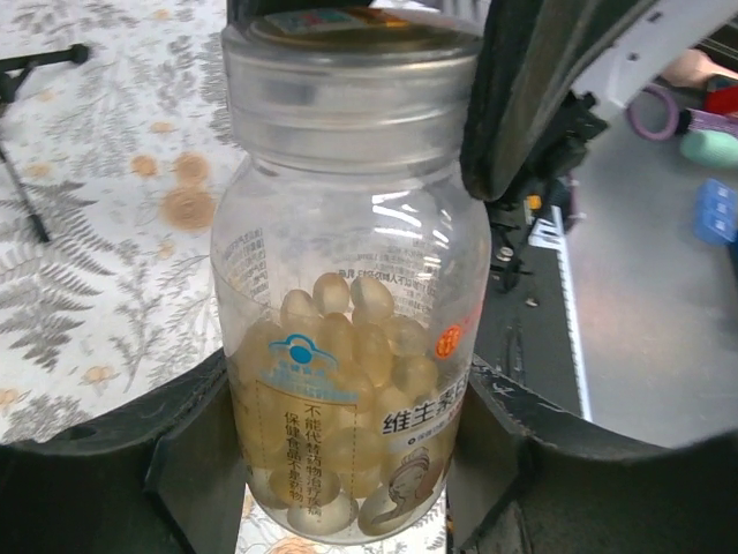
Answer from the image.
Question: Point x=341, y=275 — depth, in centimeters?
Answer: 7 centimeters.

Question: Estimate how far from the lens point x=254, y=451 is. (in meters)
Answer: 0.10 meters.

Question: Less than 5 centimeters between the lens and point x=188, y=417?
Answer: No.

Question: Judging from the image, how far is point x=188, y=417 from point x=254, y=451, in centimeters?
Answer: 2 centimeters.

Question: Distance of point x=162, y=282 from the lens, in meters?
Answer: 0.38 meters.

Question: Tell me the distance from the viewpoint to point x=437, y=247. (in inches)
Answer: 3 inches.

